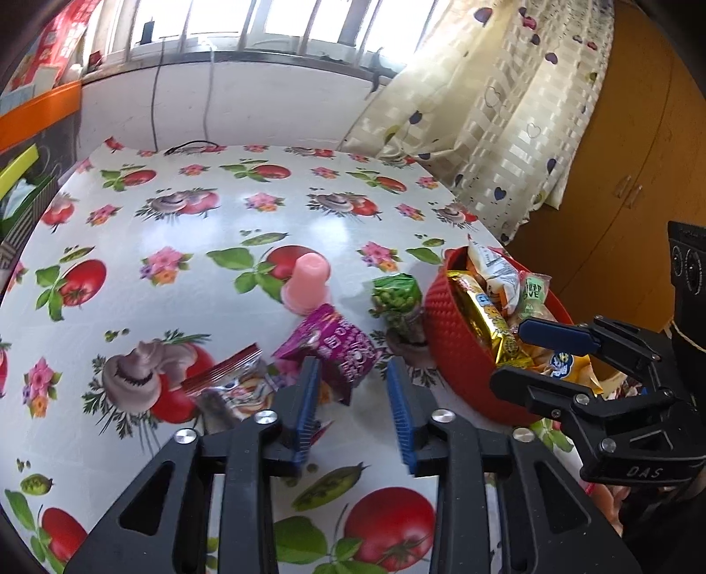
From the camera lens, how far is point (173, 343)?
178mm

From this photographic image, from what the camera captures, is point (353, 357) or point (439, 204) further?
point (439, 204)

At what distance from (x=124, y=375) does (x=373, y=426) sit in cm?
19.4

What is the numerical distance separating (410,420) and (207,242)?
0.274 metres

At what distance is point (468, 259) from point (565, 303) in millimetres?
857

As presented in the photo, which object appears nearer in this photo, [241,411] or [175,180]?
[241,411]

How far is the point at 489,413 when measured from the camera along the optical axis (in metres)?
0.205

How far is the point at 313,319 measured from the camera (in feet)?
0.661

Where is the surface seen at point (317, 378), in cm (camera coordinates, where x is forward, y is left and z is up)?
(10.6, 1.4, -3.3)

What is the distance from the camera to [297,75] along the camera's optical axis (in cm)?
45.5

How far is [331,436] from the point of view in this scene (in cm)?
17.1

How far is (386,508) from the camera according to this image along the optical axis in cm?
14.1

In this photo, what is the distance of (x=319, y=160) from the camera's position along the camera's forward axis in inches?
20.42

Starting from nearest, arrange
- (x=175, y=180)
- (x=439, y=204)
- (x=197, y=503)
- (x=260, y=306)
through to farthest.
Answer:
(x=197, y=503) < (x=260, y=306) < (x=175, y=180) < (x=439, y=204)

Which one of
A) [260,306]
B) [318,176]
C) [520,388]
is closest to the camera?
[520,388]

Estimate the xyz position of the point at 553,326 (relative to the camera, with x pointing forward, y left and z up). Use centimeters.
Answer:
(14.0, -13.2, -1.9)

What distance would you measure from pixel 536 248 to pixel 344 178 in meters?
0.856

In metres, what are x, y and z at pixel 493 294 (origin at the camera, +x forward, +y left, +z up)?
(0.253, -0.146, 0.002)

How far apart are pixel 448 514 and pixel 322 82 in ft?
2.323

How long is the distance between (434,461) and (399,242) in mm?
328

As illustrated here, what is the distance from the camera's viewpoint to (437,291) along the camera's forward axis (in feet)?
0.823

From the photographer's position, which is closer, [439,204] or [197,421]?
[197,421]

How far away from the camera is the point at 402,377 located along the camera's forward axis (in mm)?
102
